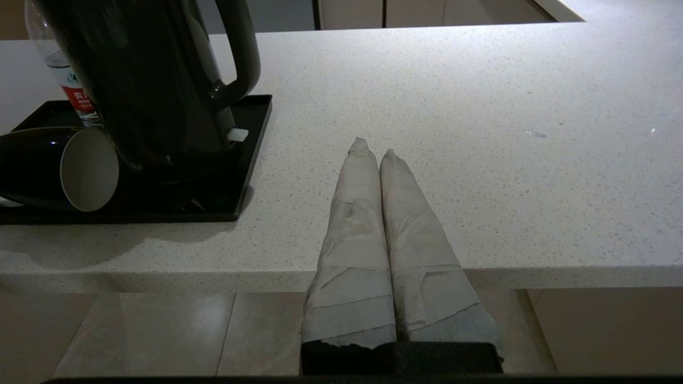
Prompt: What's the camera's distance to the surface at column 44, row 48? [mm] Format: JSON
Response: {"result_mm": 394}

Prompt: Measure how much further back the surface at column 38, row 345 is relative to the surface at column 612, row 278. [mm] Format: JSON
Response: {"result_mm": 719}

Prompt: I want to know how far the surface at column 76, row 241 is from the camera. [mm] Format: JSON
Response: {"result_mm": 379}

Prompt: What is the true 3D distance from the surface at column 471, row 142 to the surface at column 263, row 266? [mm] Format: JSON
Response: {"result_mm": 296}

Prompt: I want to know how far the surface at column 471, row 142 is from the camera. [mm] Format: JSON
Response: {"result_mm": 459}

